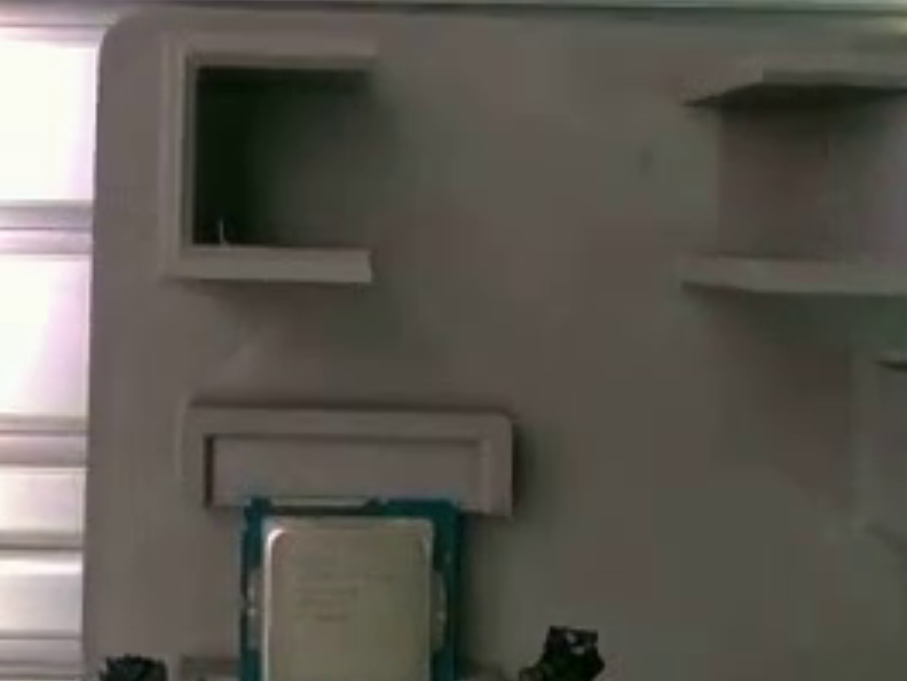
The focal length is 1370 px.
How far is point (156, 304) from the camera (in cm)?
25.2
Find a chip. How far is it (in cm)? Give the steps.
Location: (355, 603)
Opposite edges: (242, 605), (458, 605)
Size in the image = 458 - 242 = 216 px
Physical size ≈ 3.8 cm
Distance = focal length * physical size / size in the image = 1370 * 3.8 / 216 = 24.1 cm
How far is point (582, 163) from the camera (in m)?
0.254
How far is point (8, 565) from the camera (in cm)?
25.7
